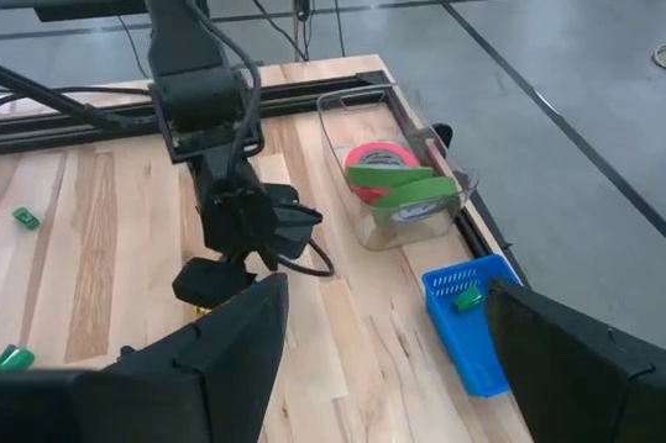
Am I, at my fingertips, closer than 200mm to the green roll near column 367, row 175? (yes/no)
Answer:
no
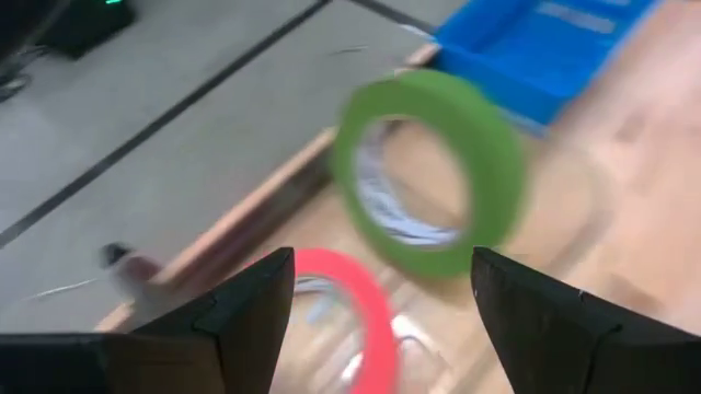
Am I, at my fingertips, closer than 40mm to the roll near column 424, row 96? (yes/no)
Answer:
no
